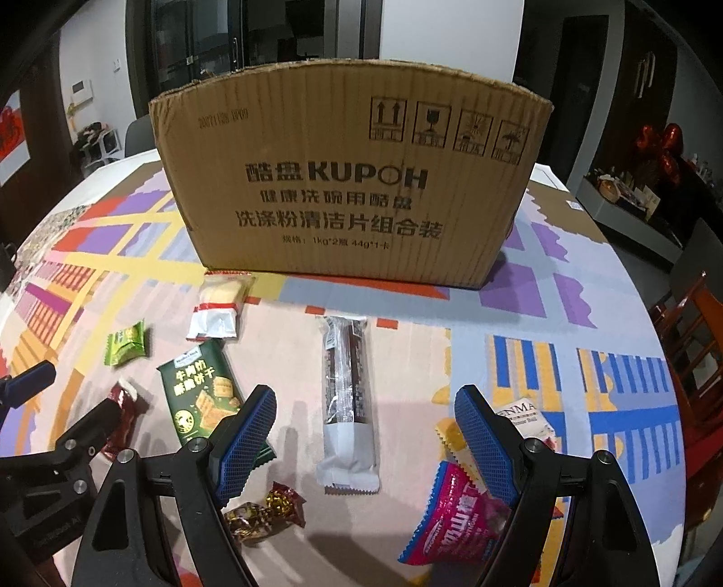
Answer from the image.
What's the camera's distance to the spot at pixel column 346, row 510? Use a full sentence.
The distance from the camera to the spot at pixel column 346, row 510 is 115 millimeters.
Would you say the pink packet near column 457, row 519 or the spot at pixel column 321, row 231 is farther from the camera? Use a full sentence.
As for the pink packet near column 457, row 519 and the spot at pixel column 321, row 231, the farther away is the spot at pixel column 321, row 231.
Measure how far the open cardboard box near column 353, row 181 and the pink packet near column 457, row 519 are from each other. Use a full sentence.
The real-world distance between the open cardboard box near column 353, row 181 and the pink packet near column 457, row 519 is approximately 180 millimeters.
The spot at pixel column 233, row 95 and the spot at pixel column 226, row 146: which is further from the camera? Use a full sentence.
Of the pair the spot at pixel column 233, row 95 and the spot at pixel column 226, row 146, the one farther out is the spot at pixel column 226, row 146.
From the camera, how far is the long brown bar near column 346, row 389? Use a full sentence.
The camera depth at the long brown bar near column 346, row 389 is 141 millimeters.
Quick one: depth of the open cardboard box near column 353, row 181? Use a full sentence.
The open cardboard box near column 353, row 181 appears at a camera distance of 142 millimeters.
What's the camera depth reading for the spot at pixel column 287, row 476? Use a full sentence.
The depth of the spot at pixel column 287, row 476 is 124 millimeters.
